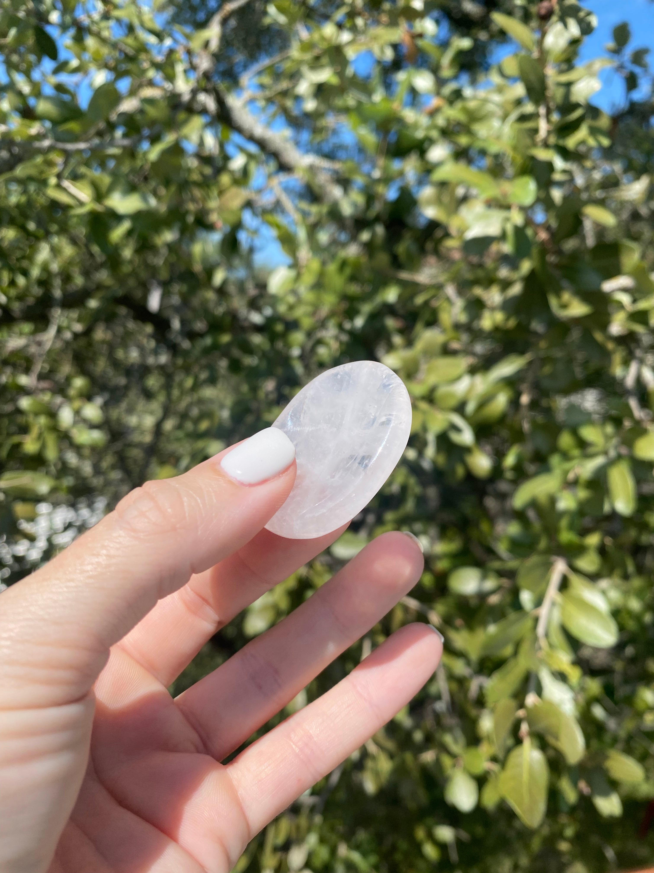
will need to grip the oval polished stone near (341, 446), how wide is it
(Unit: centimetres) about 2.8 centimetres
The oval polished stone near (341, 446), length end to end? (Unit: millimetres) about 43 millimetres
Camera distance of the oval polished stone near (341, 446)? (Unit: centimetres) about 17.2 centimetres
